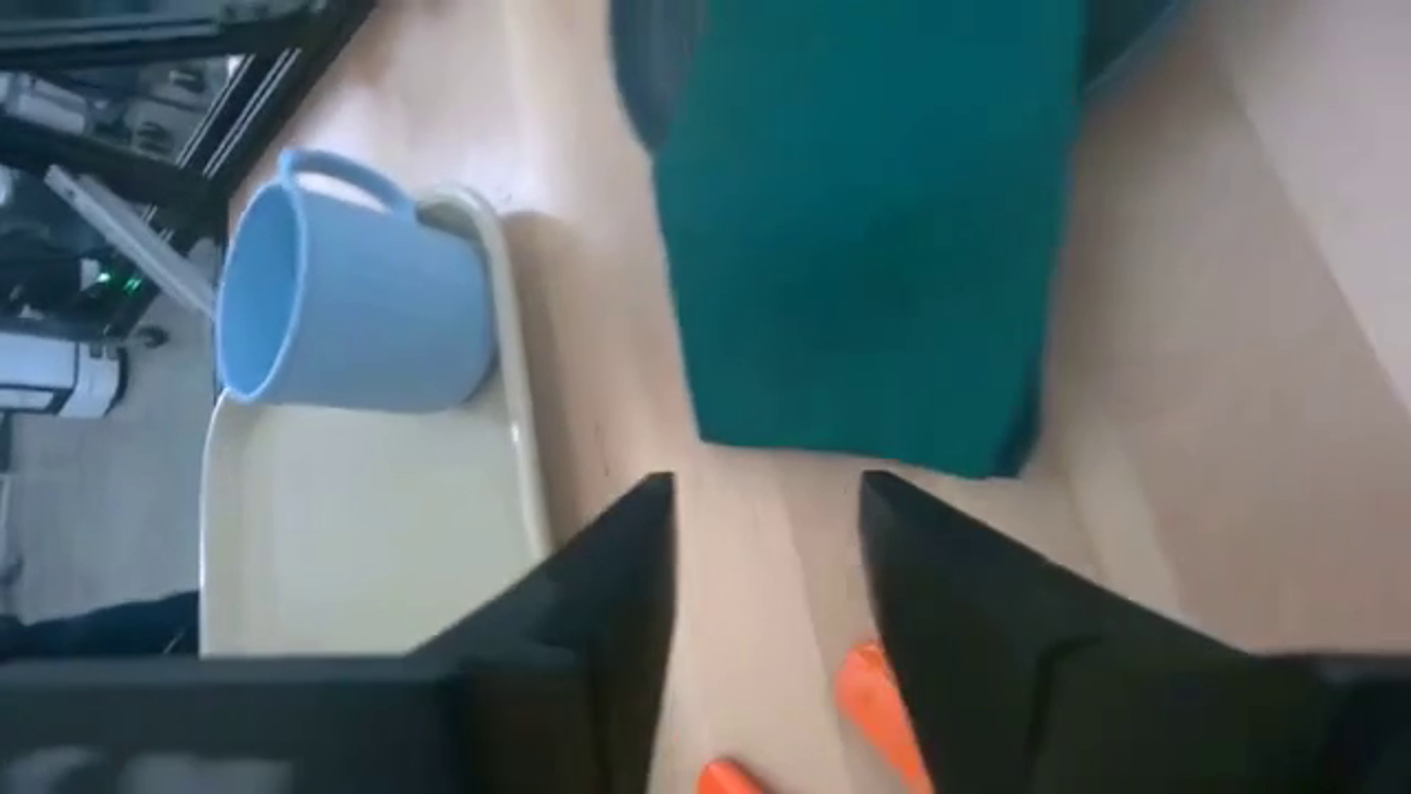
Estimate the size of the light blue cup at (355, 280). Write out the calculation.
Physical span ≈ 10.9 cm
Opposite edges: (226, 273), (487, 289)
Span in the image = sqrt((487 - 226)^2 + (289 - 273)^2) = 261 px
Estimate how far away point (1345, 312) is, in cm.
14.0
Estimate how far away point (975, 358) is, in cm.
15.4
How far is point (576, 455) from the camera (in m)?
0.28
